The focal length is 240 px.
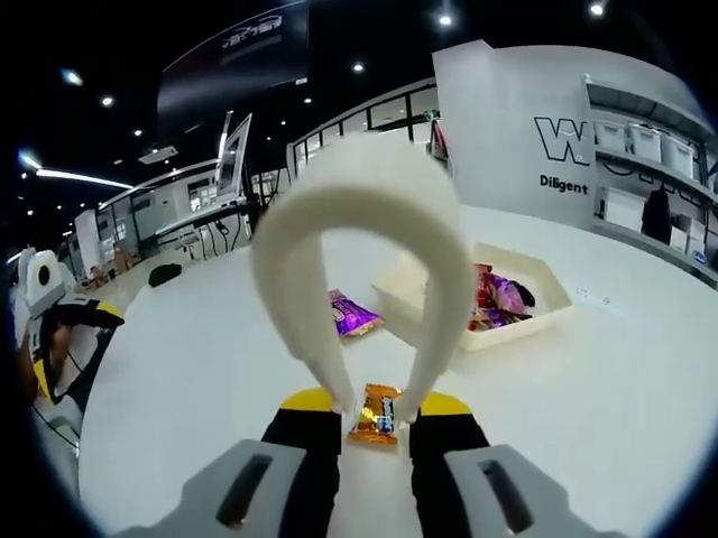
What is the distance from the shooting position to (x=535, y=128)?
5.020 ft

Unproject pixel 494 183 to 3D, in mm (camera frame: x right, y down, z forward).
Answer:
(1267, -1036, 2072)

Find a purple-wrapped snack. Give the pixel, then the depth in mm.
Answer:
(351, 316), 209 mm

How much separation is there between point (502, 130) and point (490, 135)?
0.455 feet

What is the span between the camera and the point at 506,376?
14.6 centimetres

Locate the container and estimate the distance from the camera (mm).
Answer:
(494, 305), 202 mm

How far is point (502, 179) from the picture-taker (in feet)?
6.594

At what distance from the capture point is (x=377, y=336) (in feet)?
0.681

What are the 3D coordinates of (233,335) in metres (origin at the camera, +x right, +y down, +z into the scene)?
(-0.147, 0.056, 0.216)

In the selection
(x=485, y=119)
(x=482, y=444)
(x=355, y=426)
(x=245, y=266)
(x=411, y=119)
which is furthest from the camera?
(x=411, y=119)

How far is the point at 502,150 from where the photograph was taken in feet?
6.139

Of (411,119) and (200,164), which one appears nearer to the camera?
(411,119)

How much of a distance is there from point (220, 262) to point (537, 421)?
600mm

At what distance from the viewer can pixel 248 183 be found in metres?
0.648

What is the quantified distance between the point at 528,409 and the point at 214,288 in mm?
432

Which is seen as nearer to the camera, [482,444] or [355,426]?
[482,444]

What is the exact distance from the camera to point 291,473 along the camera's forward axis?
4.7 centimetres

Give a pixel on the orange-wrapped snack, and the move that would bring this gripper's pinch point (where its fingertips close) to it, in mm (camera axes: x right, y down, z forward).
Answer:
(375, 411), offset (-10, 18, -8)

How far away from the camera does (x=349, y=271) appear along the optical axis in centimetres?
34.9

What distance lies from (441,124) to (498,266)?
254.9 centimetres

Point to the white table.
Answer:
(605,381)
